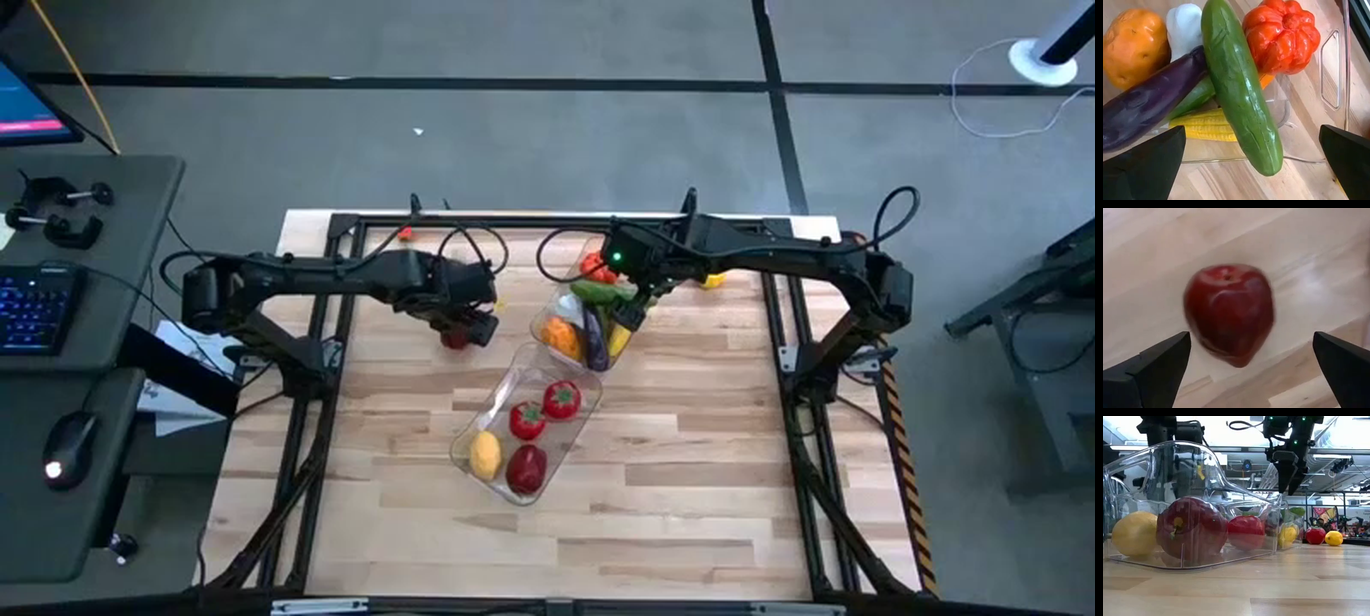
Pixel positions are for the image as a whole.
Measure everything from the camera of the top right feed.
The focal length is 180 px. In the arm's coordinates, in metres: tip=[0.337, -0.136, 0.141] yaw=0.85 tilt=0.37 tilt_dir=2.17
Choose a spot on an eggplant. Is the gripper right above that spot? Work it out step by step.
Eggplant: pixel (1145, 107)
Spot straight below the gripper: (1246, 124)
Offset right in the picture ≈ -0.089 m
Offset up in the picture ≈ 0.014 m
Picture right, in the arm's axes = (cos(yaw), sin(yaw)) = (cos(0.85), sin(0.85)) = (0.660, 0.751)
Picture up, in the arm's axes = (-sin(yaw), cos(yaw)) = (-0.751, 0.660)
Move = offset right × picture right + offset up × picture up = -0.089 × (0.660, 0.751) + 0.014 × (-0.751, 0.660) = (-0.069, -0.058) m
Target = tip + move = (0.337, -0.136) + (-0.069, -0.058) = (0.268, -0.194) m
Distance to move = √((-0.069)² + (-0.058)²) = 0.090 m
Lined up (within 0.02 m)? 0.090 ≥ 0.02, so no
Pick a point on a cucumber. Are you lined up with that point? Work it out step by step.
Cucumber: pixel (1241, 84)
Spot straight below the gripper: (1246, 124)
Offset right in the picture ≈ -0.004 m
Offset up in the picture ≈ 0.034 m
Picture right, in the arm's axes = (cos(yaw), sin(yaw)) = (cos(0.85), sin(0.85)) = (0.660, 0.751)
Picture up, in the arm's axes = (-sin(yaw), cos(yaw)) = (-0.751, 0.660)
Move = offset right × picture right + offset up × picture up = -0.004 × (0.660, 0.751) + 0.034 × (-0.751, 0.660) = (-0.028, 0.019) m
Target = tip + move = (0.337, -0.136) + (-0.028, 0.019) = (0.309, -0.117) m
Distance to move = √((-0.028)² + 0.019²) = 0.034 m
Lined up (within 0.02 m)? 0.034 ≥ 0.02, so no
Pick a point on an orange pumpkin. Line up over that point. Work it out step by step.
Orange pumpkin: pixel (1280, 35)
Spot straight below the gripper: (1246, 124)
Offset right in the picture ≈ 0.034 m
Offset up in the picture ≈ 0.081 m
Picture right, in the arm's axes = (cos(yaw), sin(yaw)) = (cos(0.85), sin(0.85)) = (0.660, 0.751)
Picture up, in the arm's axes = (-sin(yaw), cos(yaw)) = (-0.751, 0.660)
Move = offset right × picture right + offset up × picture up = 0.034 × (0.660, 0.751) + 0.081 × (-0.751, 0.660) = (-0.038, 0.079) m
Target = tip + move = (0.337, -0.136) + (-0.038, 0.079) = (0.299, -0.057) m
Distance to move = √((-0.038)² + 0.079²) = 0.088 m
Lined up already (within 0.02 m)? 0.088 ≥ 0.02, so no
